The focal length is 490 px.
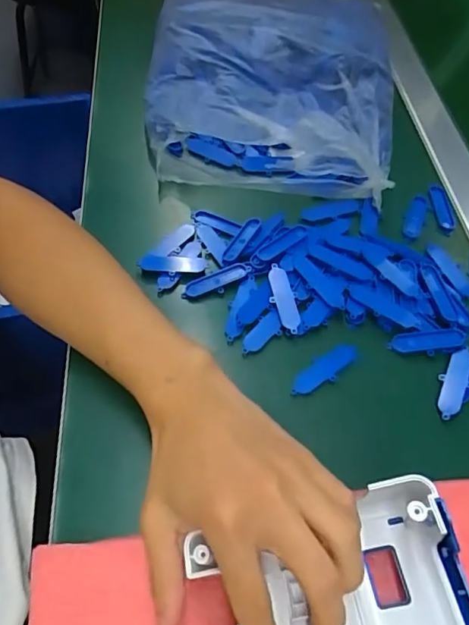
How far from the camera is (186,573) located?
26.3cm

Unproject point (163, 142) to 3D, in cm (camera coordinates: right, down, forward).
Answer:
(-6.8, -16.4, 45.7)

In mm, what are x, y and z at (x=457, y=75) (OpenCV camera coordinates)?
(554, -591, 1195)

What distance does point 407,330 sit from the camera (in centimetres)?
37.9

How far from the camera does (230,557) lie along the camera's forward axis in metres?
0.24

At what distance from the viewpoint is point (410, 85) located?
0.79 meters

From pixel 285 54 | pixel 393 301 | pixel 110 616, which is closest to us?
pixel 110 616

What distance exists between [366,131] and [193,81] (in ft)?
0.63

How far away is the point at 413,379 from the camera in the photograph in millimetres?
364

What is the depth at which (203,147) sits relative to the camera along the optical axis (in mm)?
474

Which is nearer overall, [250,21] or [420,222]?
[420,222]

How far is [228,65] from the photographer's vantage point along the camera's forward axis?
0.51 meters

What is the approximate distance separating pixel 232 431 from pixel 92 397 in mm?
125

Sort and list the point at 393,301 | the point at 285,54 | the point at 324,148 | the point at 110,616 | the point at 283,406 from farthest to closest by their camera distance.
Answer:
the point at 285,54
the point at 324,148
the point at 393,301
the point at 283,406
the point at 110,616

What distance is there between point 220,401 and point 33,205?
0.21 m

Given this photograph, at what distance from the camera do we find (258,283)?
39.6 cm

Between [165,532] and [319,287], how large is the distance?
0.21 meters

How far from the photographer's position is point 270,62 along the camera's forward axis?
0.50 metres

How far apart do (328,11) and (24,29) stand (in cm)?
149.0

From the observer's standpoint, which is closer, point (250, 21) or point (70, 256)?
point (70, 256)

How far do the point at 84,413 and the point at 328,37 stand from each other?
453 mm

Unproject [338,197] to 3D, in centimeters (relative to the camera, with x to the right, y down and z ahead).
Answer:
(9.5, -10.6, 44.2)
